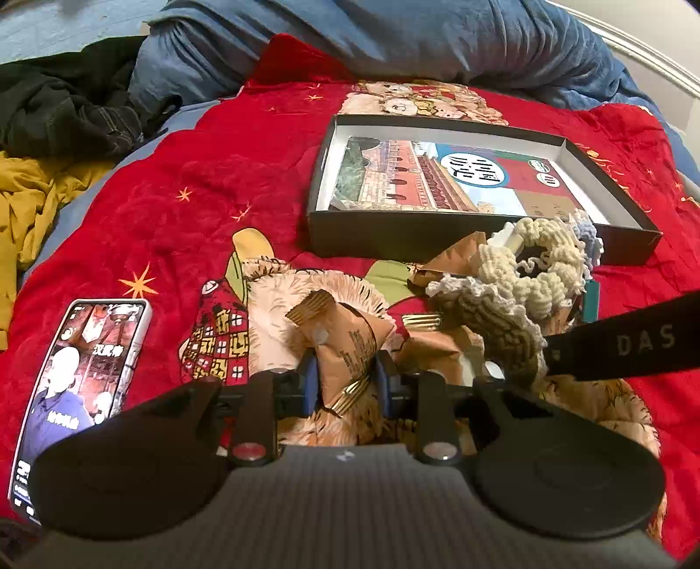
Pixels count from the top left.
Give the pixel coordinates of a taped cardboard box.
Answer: not in the image
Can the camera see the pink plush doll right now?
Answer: nope
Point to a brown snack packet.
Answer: [345, 345]
